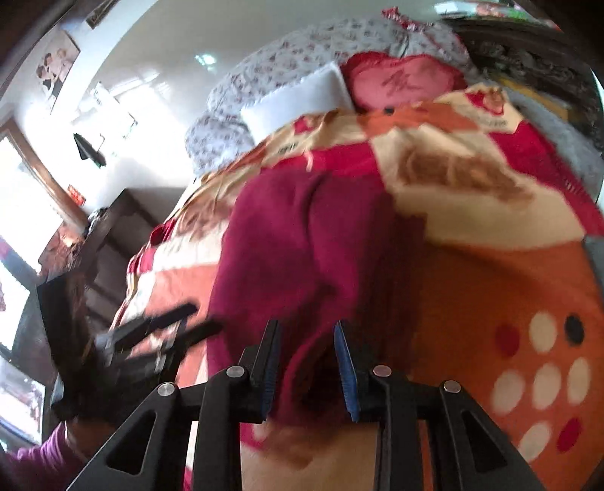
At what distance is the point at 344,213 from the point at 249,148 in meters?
0.798

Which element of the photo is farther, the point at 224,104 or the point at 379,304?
the point at 224,104

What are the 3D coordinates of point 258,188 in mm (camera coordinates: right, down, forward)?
(-50, -87, 246)

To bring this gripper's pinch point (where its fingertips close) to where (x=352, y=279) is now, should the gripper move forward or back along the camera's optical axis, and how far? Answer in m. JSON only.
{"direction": "forward", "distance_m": 0.040}

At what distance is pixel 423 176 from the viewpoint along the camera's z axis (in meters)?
0.285

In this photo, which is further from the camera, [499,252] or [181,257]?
[181,257]

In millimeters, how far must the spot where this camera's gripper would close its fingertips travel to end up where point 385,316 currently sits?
82

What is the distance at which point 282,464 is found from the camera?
15.2 centimetres

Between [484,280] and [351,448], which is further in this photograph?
[484,280]

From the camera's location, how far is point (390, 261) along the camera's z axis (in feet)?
0.629

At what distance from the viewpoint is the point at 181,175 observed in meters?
1.349

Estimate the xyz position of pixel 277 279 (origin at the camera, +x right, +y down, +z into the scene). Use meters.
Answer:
(-0.022, 0.010, 0.195)

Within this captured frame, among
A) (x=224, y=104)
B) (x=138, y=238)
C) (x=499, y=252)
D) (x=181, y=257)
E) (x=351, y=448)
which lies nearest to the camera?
(x=351, y=448)

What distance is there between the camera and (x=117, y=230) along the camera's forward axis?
1716 millimetres

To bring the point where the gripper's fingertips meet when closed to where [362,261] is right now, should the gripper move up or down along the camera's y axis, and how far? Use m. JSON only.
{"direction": "up", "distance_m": 0.041}

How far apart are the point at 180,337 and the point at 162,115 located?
147.5cm

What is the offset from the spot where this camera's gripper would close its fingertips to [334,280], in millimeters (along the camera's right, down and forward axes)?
(22, -27, 48)

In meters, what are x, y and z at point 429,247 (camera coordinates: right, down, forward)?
(0.129, -0.020, 0.214)

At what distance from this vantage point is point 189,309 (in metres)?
0.217

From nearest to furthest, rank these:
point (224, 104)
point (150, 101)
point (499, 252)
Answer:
point (499, 252)
point (224, 104)
point (150, 101)

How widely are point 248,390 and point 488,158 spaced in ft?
1.372

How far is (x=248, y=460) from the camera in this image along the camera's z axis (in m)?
0.165

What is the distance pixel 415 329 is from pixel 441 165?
0.835ft

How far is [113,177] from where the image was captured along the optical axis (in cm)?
129.9

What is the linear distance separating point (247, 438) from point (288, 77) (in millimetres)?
992

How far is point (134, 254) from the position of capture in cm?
200.5

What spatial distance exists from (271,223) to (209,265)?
0.193m
